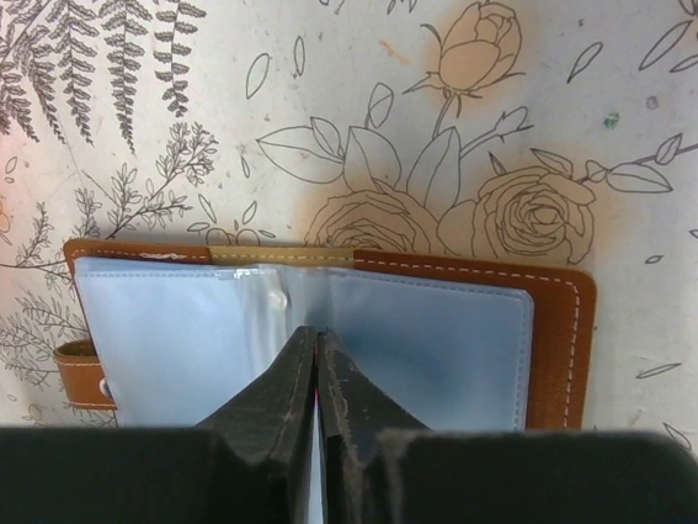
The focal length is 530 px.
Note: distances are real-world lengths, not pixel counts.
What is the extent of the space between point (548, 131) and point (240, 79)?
0.08 metres

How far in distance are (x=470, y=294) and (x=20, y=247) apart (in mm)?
169

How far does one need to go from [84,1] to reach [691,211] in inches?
6.53

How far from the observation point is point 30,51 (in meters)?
0.17

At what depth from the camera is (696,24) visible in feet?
0.33

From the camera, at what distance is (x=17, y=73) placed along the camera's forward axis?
0.17m

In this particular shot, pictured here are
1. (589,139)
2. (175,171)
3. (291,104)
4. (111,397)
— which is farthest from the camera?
(111,397)

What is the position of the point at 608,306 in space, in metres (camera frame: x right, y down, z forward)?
(0.058, 0.010, 0.122)

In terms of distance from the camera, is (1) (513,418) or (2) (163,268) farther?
(2) (163,268)

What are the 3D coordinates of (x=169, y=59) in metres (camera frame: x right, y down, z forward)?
(-0.050, -0.056, 0.147)

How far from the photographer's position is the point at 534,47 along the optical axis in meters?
0.11

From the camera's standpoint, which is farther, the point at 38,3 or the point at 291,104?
the point at 38,3

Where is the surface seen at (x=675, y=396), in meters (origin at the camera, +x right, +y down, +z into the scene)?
(0.073, 0.030, 0.122)

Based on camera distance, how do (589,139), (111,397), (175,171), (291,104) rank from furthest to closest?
1. (111,397)
2. (175,171)
3. (291,104)
4. (589,139)

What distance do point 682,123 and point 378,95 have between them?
6.3 cm

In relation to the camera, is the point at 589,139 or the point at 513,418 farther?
the point at 513,418

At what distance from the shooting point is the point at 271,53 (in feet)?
0.44

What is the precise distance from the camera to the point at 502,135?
12.0 centimetres

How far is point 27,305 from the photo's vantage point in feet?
0.67

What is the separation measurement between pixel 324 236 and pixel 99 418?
0.13 m

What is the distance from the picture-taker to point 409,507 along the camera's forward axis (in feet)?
0.10

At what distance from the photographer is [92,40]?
0.15 metres

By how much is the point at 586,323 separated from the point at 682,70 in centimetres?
5.5
